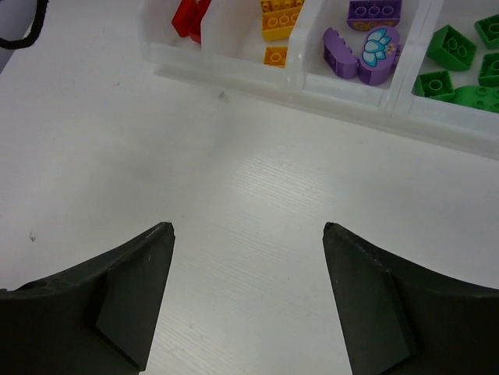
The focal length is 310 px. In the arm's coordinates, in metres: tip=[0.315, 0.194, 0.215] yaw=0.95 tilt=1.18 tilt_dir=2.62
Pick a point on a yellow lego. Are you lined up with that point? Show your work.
Yellow lego: pixel (276, 54)
Spot straight below the gripper: (297, 260)
Gap right in the image ≈ -0.010 m
Gap up in the image ≈ 0.263 m
Image right, in the arm's axes = (cos(yaw), sin(yaw)) = (cos(0.95), sin(0.95)) = (0.582, 0.813)
Image up, in the arm's axes = (-sin(yaw), cos(yaw)) = (-0.813, 0.582)
Move = gap right * image right + gap up * image up = -0.010 * (0.582, 0.813) + 0.263 * (-0.813, 0.582) = (-0.220, 0.145) m
Target = tip + move = (0.315, 0.194) + (-0.220, 0.145) = (0.095, 0.339) m
Length of the move = sqrt((-0.220)^2 + 0.145^2) = 0.263 m
Lined up (within 0.02 m)? 0.263 >= 0.02, so no
